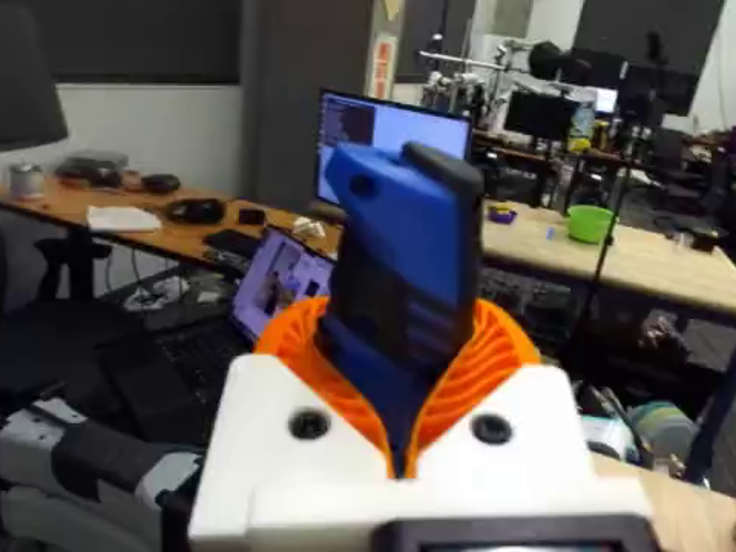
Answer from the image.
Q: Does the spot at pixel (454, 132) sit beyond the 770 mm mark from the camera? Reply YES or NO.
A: YES
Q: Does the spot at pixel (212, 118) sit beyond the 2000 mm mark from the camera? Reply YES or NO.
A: YES
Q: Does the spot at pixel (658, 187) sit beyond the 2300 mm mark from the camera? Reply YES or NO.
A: YES
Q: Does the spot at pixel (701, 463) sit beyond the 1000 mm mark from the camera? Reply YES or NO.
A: YES
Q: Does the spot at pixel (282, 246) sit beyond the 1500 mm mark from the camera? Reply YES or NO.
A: NO
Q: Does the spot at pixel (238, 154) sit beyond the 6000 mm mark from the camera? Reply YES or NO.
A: NO
